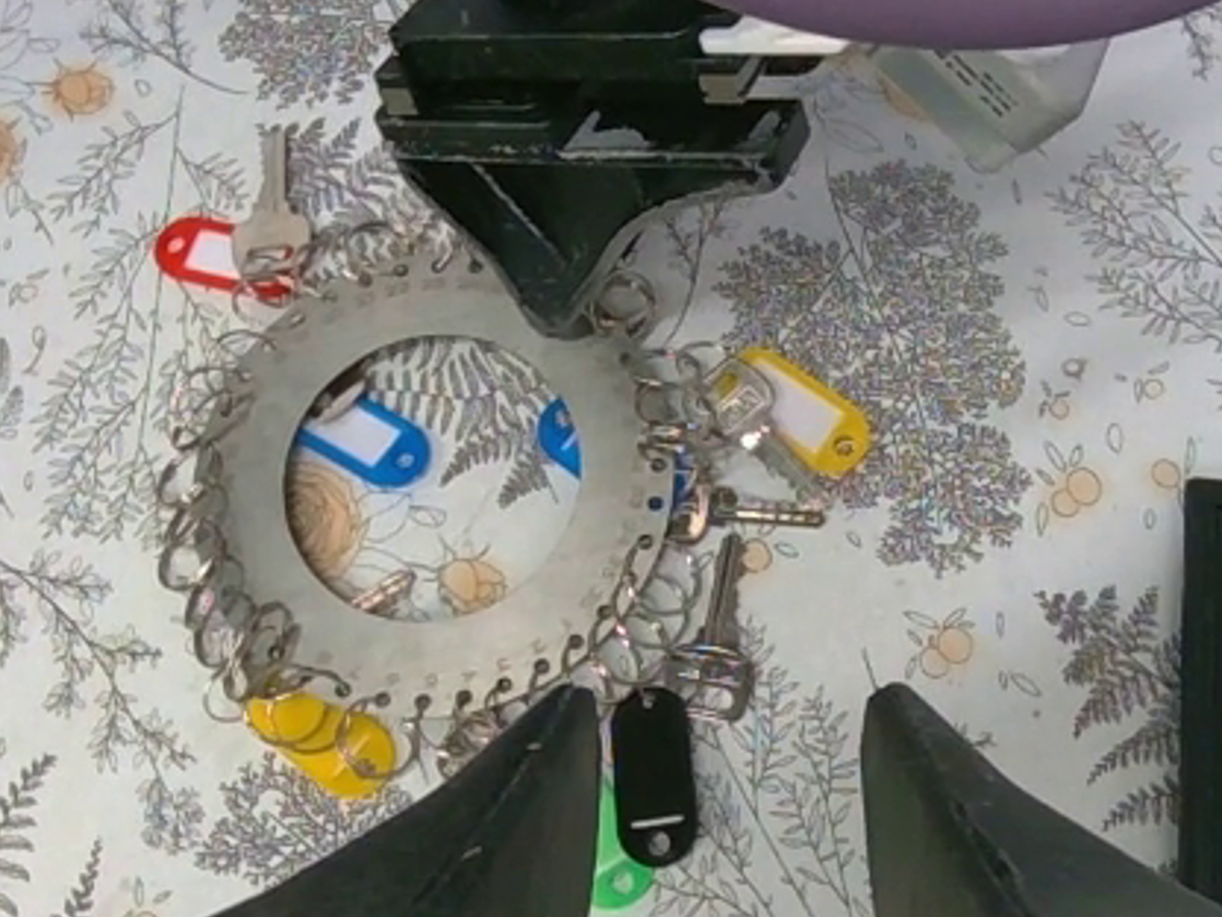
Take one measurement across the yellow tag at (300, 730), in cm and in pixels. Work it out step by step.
Physical size ≈ 4.4 cm
Edge pixels: (247, 704), (389, 775)
Size in pixels = sqrt((389 - 247)^2 + (775 - 704)^2) = 159 px
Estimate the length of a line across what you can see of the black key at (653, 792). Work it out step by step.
Physical size ≈ 4.7 cm
Edge pixels: (647, 689), (658, 865)
Size in pixels = sqrt((658 - 647)^2 + (865 - 689)^2) = 176 px
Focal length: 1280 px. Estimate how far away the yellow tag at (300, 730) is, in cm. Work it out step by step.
Distance from the camera = focal length * physical size / size in pixels = 1280 * 4.4 / 159 = 35.4 cm
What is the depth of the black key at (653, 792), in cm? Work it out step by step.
Distance from the camera = focal length * physical size / size in pixels = 1280 * 4.7 / 176 = 34.2 cm
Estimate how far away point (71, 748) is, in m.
0.355
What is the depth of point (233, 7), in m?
0.423
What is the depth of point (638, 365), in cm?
37.1
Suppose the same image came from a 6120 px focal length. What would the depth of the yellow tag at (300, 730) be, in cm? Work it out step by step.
Distance from the camera = focal length * physical size / size in pixels = 6120 * 4.4 / 159 = 169.4 cm
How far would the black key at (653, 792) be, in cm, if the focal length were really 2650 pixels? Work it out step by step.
Distance from the camera = focal length * physical size / size in pixels = 2650 * 4.7 / 176 = 70.8 cm
